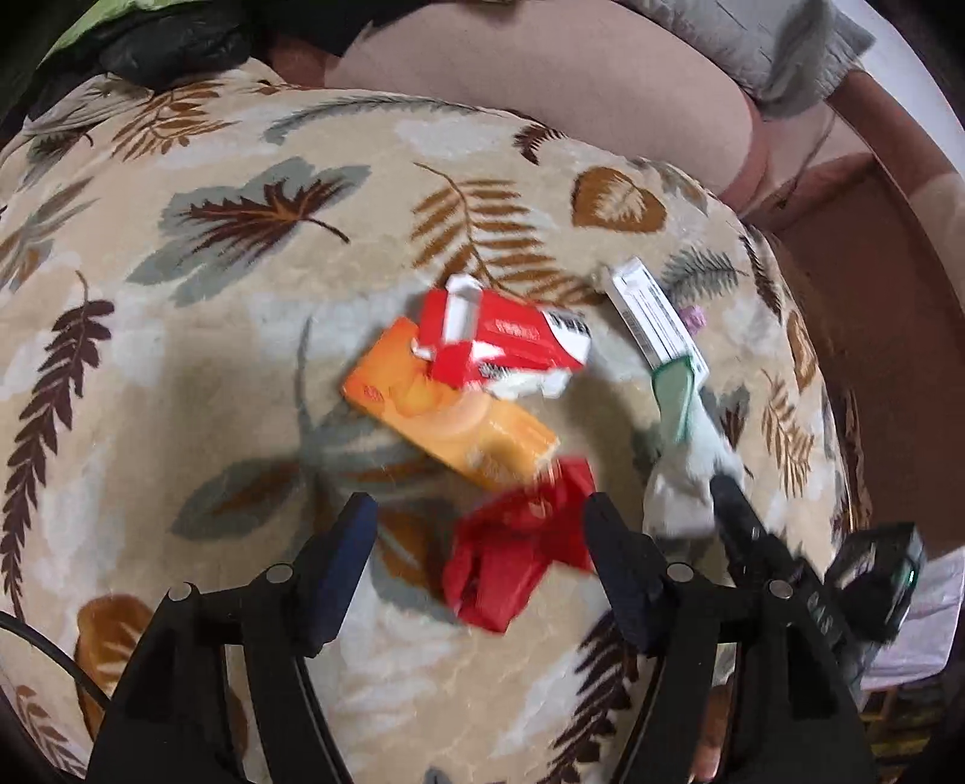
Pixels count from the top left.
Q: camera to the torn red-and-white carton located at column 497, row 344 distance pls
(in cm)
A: Close to 16.9 centimetres.
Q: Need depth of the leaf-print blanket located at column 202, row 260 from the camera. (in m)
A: It's 0.164 metres away.
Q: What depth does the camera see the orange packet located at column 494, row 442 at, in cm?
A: Looks like 17.1 centimetres.
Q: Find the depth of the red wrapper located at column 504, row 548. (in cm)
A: Its depth is about 13.7 centimetres.
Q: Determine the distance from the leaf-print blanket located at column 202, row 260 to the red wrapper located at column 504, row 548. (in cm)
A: Approximately 22.7 centimetres.
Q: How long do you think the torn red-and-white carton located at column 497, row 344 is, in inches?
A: I make the torn red-and-white carton located at column 497, row 344 about 3.1 inches.
